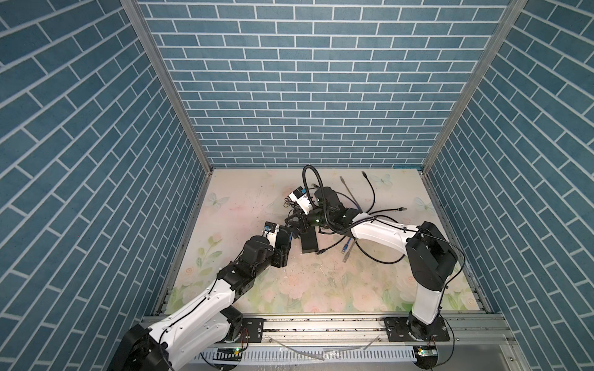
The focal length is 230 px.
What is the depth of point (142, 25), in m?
0.74
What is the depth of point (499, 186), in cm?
79.3
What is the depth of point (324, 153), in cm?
120.5
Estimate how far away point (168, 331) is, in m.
0.44
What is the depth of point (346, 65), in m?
0.86
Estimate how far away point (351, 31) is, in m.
0.78
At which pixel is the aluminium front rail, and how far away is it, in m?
(261, 331), 0.745 m
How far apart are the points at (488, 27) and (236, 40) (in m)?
0.87
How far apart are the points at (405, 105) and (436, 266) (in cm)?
75.1
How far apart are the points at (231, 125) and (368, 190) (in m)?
0.74
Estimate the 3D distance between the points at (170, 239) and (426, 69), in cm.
122.8
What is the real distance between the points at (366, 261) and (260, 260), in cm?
45.4
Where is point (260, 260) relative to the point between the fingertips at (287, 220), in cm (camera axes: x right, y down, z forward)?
-5.8, 8.7, -18.5
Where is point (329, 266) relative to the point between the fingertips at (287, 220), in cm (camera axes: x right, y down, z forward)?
15.9, 18.8, 6.1
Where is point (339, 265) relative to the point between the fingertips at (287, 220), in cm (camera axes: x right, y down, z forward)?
20.0, 18.5, 6.7
